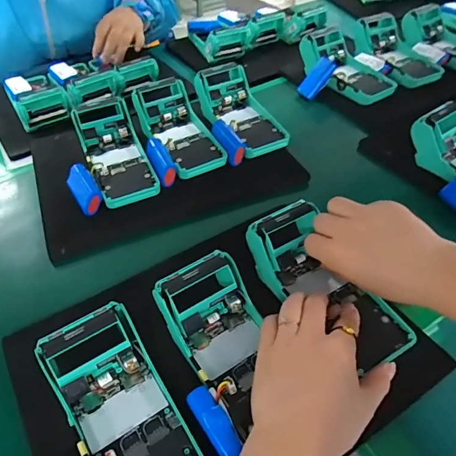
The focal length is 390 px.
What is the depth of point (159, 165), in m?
0.519
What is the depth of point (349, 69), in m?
0.638
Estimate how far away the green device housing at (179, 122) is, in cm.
57.4
